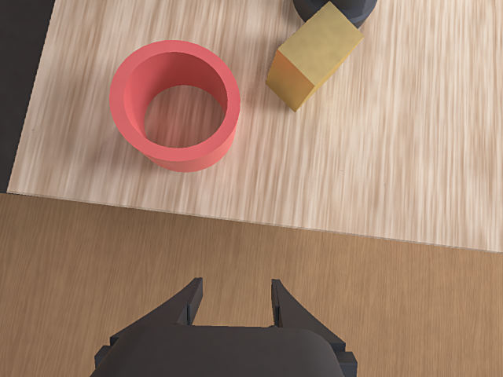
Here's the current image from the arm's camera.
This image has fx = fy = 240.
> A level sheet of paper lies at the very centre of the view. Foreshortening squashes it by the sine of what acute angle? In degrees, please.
80°
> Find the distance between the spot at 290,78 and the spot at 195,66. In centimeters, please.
8cm
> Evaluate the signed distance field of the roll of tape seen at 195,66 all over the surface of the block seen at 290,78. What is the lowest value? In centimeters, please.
4cm
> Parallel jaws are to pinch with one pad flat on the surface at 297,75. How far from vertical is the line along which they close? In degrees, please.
89°
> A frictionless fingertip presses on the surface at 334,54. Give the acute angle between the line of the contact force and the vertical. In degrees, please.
0°
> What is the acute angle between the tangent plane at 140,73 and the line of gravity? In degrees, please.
0°
